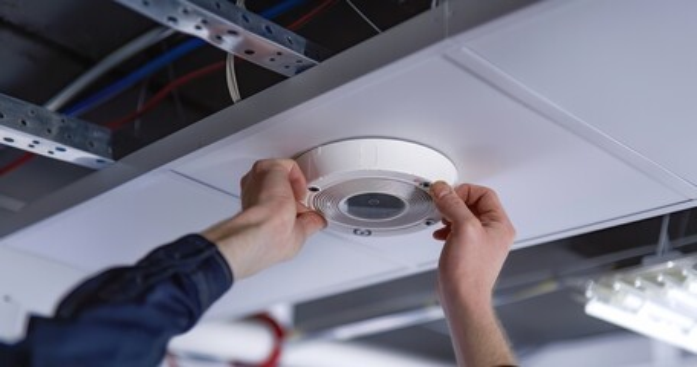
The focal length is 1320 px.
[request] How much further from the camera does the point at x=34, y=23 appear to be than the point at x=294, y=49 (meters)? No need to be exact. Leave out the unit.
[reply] 0.3
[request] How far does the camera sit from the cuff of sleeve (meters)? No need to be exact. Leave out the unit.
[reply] 1.5
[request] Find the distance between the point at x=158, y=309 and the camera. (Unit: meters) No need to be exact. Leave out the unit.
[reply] 1.5
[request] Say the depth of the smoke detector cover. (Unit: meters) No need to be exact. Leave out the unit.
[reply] 1.6
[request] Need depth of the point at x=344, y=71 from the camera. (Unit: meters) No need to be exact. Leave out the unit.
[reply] 1.5
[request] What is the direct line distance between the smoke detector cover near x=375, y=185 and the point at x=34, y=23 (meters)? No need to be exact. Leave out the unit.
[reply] 0.6
